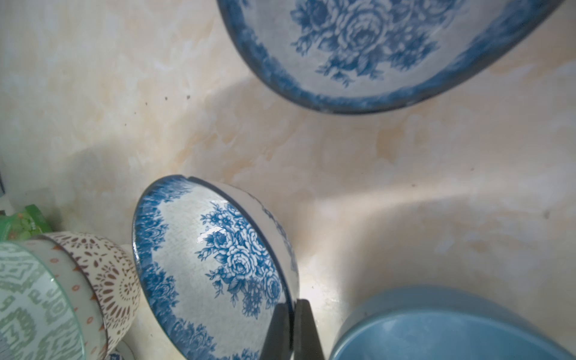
the blue-white floral bowl near (217, 265) distance to camera	0.14 m
pixel (167, 323) observed depth	0.13 m
foreground pick, pixel (383, 265) vs pixel (157, 15)	Pixel (383, 265)
less depth (pixel (52, 151) vs pixel (431, 19))	Pixel (431, 19)
pixel (96, 109) depth beyond pixel (470, 343)	0.09 m
